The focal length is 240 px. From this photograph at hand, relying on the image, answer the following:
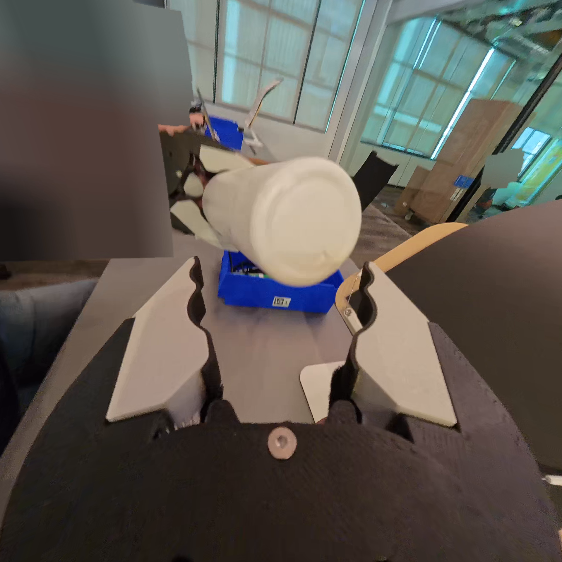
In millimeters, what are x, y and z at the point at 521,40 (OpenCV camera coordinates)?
(3820, -3820, 3746)

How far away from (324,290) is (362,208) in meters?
0.797

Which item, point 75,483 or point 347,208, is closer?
point 75,483

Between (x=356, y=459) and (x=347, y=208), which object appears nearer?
(x=356, y=459)

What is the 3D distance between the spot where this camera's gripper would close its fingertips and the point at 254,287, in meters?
0.380

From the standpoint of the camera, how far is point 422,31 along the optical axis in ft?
13.487

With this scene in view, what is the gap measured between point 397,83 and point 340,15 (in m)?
1.539

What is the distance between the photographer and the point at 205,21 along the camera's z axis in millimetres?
3610

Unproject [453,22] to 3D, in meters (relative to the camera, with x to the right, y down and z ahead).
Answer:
(2.941, -4.413, 4.019)

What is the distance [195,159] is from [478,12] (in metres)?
5.502

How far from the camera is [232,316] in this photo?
21.31 inches

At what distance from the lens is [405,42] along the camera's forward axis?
4.153m

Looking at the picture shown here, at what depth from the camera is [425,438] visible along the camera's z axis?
0.054 metres

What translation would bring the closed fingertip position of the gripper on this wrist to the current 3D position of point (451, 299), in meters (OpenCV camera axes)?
(0.223, 0.039, 0.156)

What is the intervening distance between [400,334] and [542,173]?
6.385 m

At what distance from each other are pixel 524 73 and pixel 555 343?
22.579 ft

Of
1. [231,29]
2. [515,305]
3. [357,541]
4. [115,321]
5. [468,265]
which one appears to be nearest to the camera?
[357,541]

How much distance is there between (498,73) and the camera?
14.874ft

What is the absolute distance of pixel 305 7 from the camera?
12.331ft

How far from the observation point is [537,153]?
4.005 meters

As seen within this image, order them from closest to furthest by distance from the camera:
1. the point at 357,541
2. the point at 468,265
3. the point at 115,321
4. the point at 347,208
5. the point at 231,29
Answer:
the point at 357,541, the point at 347,208, the point at 468,265, the point at 115,321, the point at 231,29

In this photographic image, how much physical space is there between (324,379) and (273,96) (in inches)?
210.28

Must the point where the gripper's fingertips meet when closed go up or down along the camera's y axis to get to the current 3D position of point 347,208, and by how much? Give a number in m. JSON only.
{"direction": "up", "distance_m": 0.026}

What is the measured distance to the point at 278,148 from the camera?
16.006ft

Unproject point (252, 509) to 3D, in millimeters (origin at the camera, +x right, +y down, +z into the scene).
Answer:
(-5, 40, 41)

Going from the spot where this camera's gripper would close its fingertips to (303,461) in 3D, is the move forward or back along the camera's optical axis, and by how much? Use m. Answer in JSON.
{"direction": "back", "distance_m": 0.106}

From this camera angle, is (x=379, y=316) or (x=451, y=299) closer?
(x=379, y=316)
